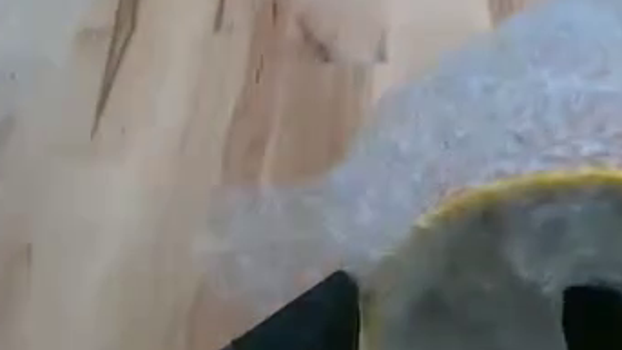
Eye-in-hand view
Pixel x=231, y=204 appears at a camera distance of 8 inches.
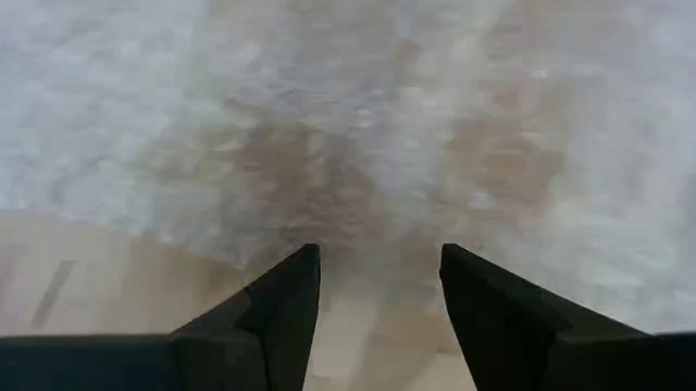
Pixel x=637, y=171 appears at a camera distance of 5 inches.
